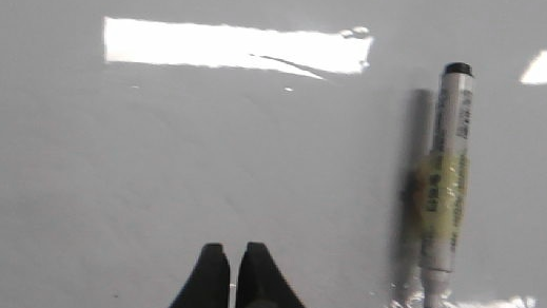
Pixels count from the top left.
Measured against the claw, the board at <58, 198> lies left.
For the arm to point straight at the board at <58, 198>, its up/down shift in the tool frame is 1 inch down.
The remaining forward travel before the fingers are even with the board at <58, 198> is 4 inches.
